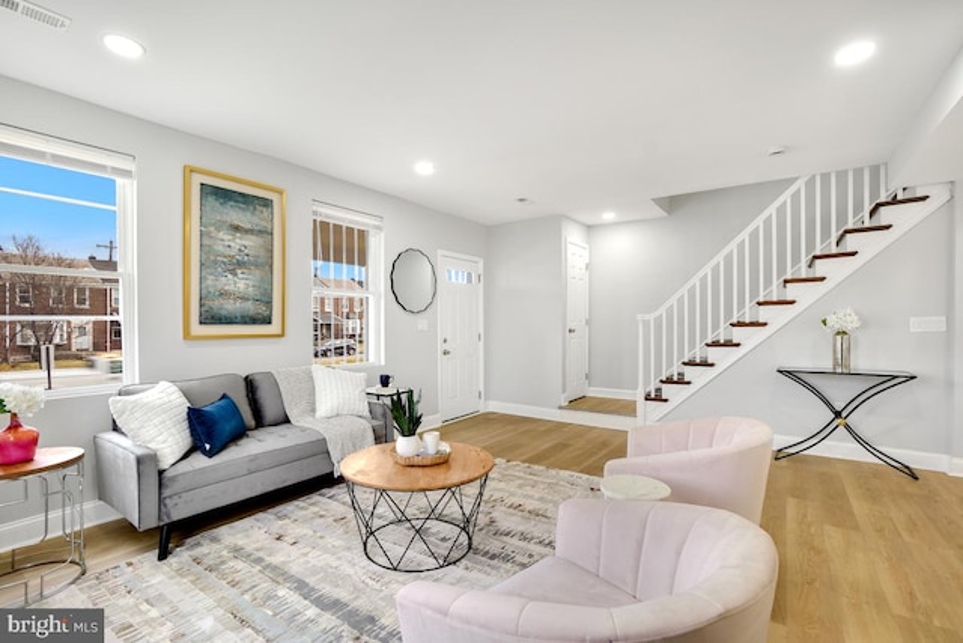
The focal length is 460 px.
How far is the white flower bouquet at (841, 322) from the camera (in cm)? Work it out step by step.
Edges: (821, 322), (862, 322)
Real size: about 35.6 cm
Size in pixels = 862 - 821 = 41 px
Distance = focal length * real size / size in pixels = 460 * 35.6 / 41 = 399.4 cm
